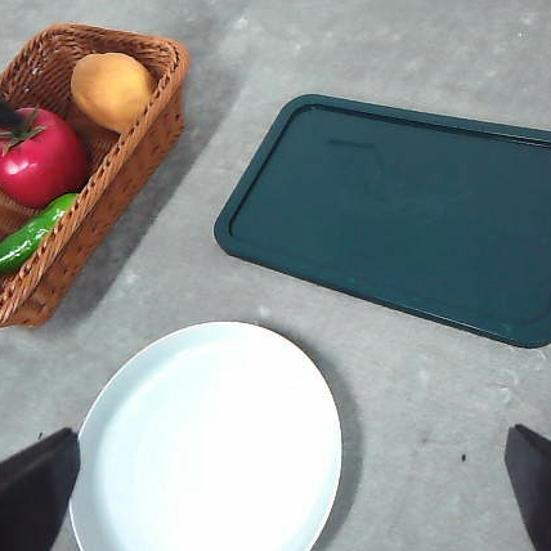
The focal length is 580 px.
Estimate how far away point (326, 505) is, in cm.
33.6
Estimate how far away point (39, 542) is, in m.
0.107
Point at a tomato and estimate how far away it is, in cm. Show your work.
Location: (37, 162)
Opposite edges: (3, 189), (71, 130)
Apparent size = sqrt((71 - 3)^2 + (189 - 130)^2) = 90 px
Physical size: about 7.6 cm
Depth = focal length * physical size / apparent size = 580 * 7.6 / 90 = 49.0 cm
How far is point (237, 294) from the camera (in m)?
0.438
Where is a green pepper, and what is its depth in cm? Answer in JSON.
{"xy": [5, 256], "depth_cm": 47.2}
